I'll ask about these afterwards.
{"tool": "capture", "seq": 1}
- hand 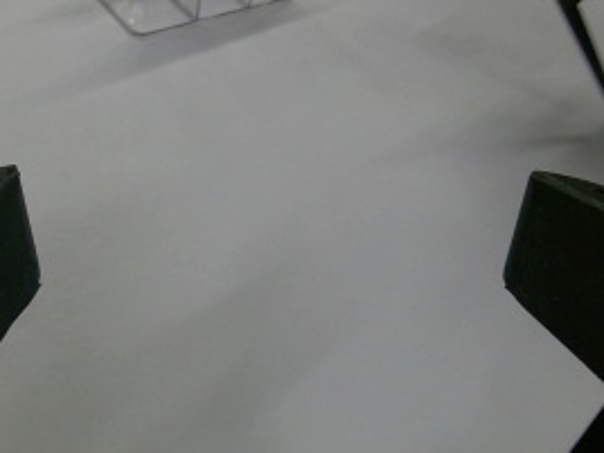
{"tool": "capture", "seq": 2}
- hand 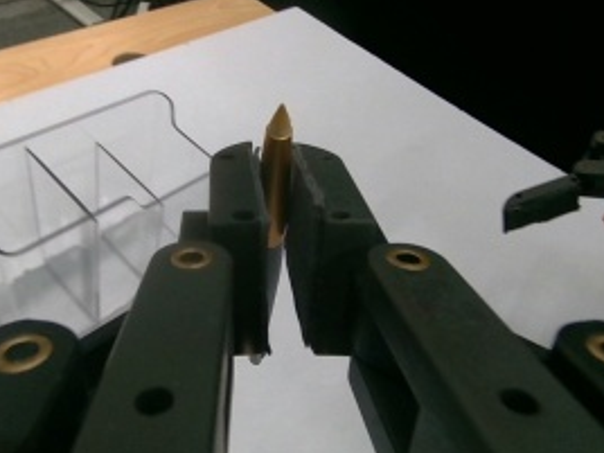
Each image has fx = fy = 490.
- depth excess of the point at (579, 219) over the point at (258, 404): 22.0 cm.
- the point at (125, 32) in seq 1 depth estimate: 27.8 cm.
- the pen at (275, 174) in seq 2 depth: 11.5 cm.
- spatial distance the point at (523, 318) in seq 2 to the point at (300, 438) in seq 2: 20.9 cm.
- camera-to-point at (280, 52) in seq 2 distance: 54.9 cm.
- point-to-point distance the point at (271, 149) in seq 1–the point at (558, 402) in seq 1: 16.7 cm.
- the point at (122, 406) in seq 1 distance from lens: 15.8 cm.
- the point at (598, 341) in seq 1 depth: 8.0 cm.
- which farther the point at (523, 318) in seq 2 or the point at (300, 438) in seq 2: The point at (523, 318) in seq 2.
